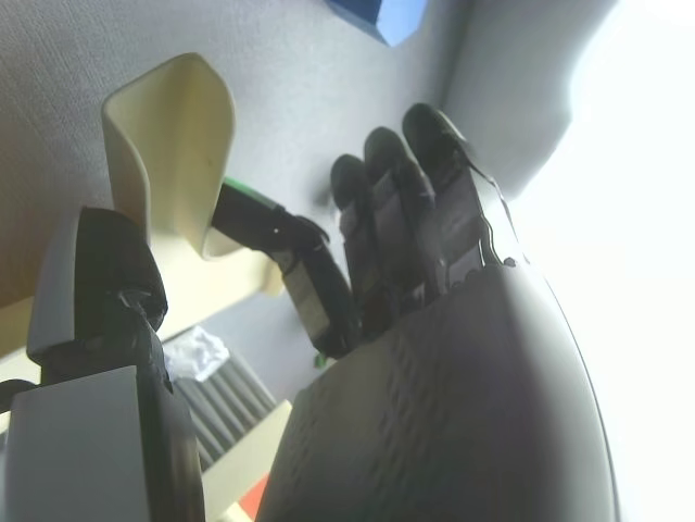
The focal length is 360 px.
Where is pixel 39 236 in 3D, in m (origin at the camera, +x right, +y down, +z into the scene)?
(-0.126, -0.016, 0.133)

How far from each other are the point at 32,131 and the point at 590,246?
0.362m

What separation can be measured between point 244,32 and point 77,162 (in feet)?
0.266

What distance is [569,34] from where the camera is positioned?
0.217 meters

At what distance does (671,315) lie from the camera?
0.305 meters

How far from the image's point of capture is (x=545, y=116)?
0.256 meters

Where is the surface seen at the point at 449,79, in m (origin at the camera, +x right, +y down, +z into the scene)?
(0.063, -0.160, 0.289)

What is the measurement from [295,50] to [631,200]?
258 millimetres

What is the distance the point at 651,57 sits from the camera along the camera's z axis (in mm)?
207

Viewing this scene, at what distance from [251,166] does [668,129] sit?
26.2 cm

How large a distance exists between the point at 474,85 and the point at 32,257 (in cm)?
29.2

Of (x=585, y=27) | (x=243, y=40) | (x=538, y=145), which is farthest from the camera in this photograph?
(x=538, y=145)

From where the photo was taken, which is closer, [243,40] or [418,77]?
[243,40]

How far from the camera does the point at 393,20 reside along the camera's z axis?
0.495 ft

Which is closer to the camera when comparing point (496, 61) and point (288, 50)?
point (288, 50)

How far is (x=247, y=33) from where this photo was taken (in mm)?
144

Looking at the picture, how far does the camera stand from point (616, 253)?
304 mm

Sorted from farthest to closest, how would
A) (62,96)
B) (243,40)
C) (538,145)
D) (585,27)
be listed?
(538,145) > (585,27) > (243,40) > (62,96)

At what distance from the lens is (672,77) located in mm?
209

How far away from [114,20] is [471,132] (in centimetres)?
25.8

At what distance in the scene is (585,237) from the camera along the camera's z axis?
310 millimetres

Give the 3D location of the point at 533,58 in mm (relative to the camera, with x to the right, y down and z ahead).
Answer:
(109, -147, 238)

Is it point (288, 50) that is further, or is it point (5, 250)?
point (288, 50)
